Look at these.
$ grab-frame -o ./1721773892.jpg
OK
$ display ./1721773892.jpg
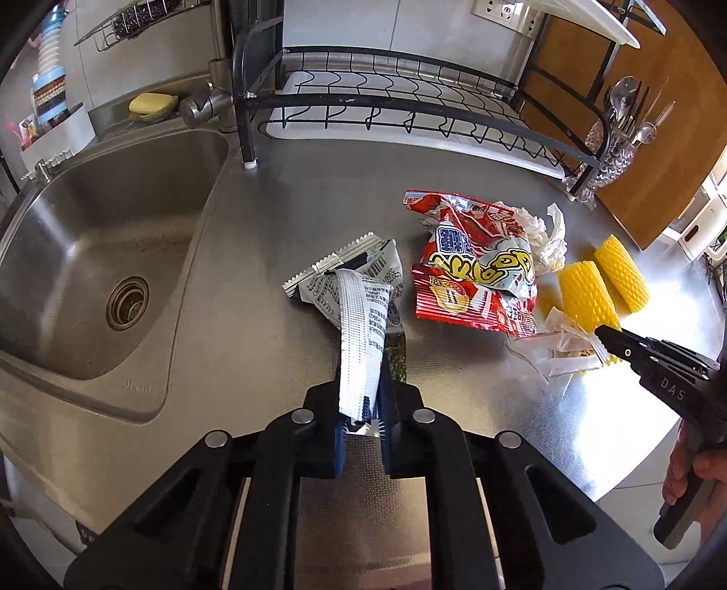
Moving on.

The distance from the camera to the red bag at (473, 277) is 5.9 inches.
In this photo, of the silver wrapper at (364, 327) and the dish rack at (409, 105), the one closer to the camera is the silver wrapper.
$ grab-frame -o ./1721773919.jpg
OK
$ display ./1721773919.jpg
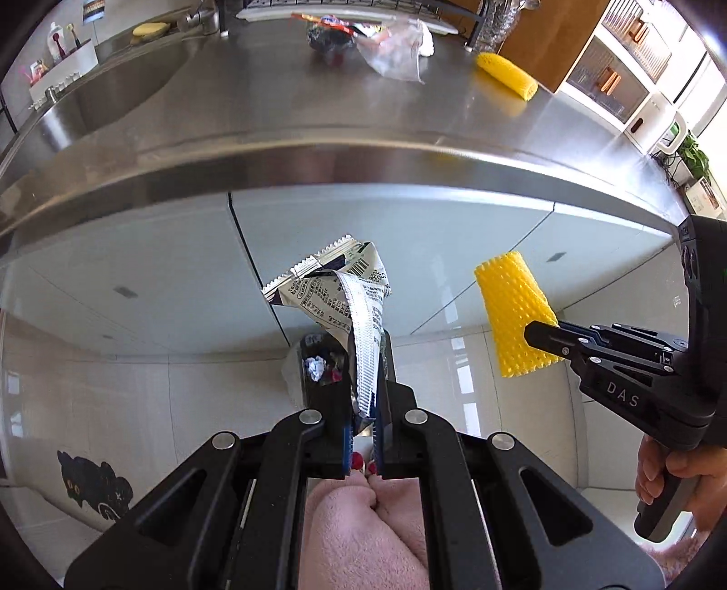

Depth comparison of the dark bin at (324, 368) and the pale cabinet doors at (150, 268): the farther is the dark bin.
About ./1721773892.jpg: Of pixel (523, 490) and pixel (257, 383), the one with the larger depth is pixel (257, 383).
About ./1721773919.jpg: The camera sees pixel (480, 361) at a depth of 37.9 inches.
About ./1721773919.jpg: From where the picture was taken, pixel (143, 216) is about 7.6 inches away.
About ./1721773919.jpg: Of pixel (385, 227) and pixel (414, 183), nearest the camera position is pixel (414, 183).
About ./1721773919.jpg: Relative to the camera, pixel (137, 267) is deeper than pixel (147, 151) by 5.3 inches.
